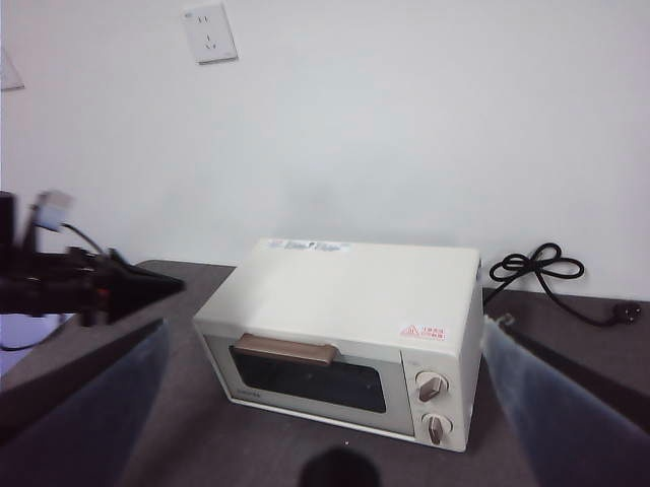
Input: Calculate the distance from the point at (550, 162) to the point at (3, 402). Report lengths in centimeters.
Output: It's about 75.2 cm.
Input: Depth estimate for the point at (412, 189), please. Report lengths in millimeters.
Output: 814 mm.
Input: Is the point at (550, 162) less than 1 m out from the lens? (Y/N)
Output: Y
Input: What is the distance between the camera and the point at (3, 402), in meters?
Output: Estimated at 0.081 m.
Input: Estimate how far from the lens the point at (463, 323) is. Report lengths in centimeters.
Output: I'd estimate 53.0 cm.
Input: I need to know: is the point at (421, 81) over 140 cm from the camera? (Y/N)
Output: N
